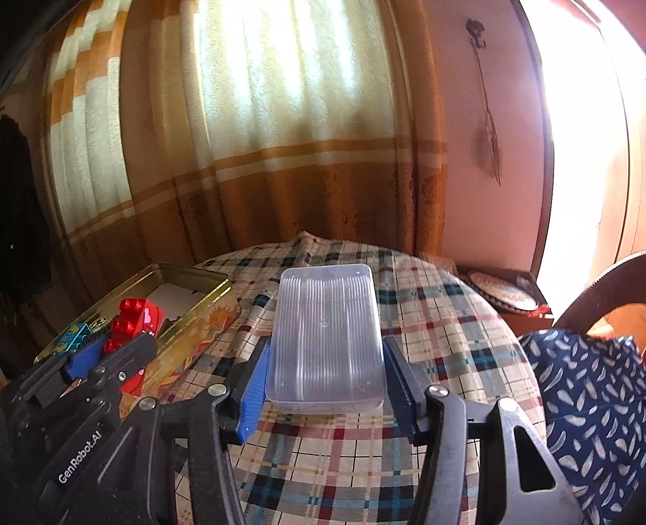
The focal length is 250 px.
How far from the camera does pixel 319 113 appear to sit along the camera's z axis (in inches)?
20.17

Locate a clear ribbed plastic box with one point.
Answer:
[325,335]

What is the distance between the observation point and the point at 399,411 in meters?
0.078

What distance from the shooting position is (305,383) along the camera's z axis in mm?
101

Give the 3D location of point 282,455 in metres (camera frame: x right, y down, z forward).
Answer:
(-0.031, 0.126, 0.142)

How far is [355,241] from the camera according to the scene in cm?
71.7

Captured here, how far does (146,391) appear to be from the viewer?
16.8 cm

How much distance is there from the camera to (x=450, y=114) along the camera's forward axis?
0.549m

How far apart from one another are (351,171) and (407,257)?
0.366 m

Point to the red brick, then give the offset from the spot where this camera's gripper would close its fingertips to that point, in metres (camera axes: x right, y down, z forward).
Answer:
[135,327], offset (-0.119, -0.006, -0.010)

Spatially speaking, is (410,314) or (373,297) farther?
(410,314)

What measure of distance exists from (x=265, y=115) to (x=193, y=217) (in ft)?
1.324

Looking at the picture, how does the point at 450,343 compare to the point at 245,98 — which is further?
the point at 245,98

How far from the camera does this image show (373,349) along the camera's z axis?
107 millimetres

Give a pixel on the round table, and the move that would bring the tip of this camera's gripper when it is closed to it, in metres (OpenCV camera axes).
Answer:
(444, 323), offset (0.117, 0.008, 0.095)

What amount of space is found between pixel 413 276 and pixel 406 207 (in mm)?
333

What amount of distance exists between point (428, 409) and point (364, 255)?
32.0cm

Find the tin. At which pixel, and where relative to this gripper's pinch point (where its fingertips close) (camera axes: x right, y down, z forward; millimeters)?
(194, 279), offset (-195, -35, 201)

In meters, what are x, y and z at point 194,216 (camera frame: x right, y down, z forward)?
(-0.428, -0.203, 0.712)

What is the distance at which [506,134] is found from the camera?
21.02 inches

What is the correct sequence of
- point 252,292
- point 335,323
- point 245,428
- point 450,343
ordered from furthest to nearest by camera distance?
point 252,292
point 450,343
point 335,323
point 245,428
